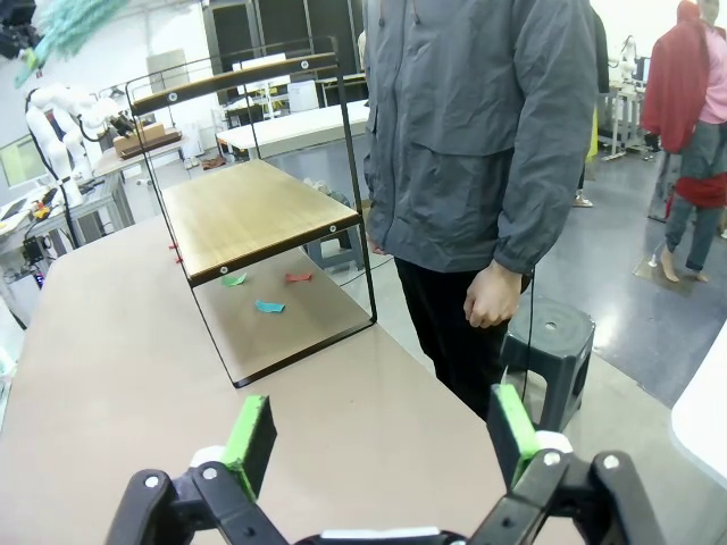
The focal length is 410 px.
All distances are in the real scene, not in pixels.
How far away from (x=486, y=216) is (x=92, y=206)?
2268mm

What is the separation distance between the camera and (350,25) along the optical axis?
6733 millimetres

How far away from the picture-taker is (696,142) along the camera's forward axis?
132.5cm

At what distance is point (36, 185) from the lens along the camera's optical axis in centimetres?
216.7

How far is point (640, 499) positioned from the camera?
6.9cm

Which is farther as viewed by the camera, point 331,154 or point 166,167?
point 166,167

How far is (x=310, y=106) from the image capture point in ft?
17.37

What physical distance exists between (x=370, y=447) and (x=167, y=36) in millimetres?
6455

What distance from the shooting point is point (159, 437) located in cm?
41.5

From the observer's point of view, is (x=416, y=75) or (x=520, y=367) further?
(x=520, y=367)

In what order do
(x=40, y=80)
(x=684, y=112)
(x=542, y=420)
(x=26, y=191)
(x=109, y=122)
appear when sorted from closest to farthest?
1. (x=542, y=420)
2. (x=684, y=112)
3. (x=109, y=122)
4. (x=26, y=191)
5. (x=40, y=80)

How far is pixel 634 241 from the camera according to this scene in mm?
2043

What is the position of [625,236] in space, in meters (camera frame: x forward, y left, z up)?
(2.102, -1.584, 0.288)

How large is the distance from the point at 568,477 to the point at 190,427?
440 millimetres

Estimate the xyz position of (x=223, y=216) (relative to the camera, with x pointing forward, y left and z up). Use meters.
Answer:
(0.519, 0.186, 0.091)

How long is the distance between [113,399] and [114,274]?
0.42m

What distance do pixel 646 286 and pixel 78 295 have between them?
222.9cm

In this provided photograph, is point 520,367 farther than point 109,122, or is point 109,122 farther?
point 109,122

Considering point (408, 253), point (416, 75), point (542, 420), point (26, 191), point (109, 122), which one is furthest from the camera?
point (26, 191)

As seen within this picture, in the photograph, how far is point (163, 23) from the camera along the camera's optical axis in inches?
180.72

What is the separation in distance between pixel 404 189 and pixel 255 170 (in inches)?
10.32

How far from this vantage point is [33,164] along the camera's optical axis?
2176 millimetres

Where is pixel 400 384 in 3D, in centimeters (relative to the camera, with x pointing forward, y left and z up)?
(45.6, -4.3, -11.4)
